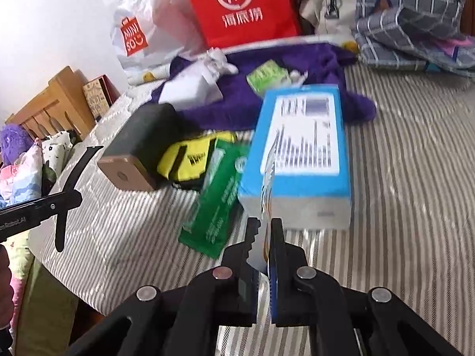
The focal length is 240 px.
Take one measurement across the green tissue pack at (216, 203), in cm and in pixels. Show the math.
True span ≈ 12.4 cm
Endpoints: (198, 250), (240, 144)
Span in the image = sqrt((240 - 198)^2 + (250 - 144)^2) = 114 px
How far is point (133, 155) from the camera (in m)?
0.263
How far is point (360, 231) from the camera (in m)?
0.206
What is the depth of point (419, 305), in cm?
14.6
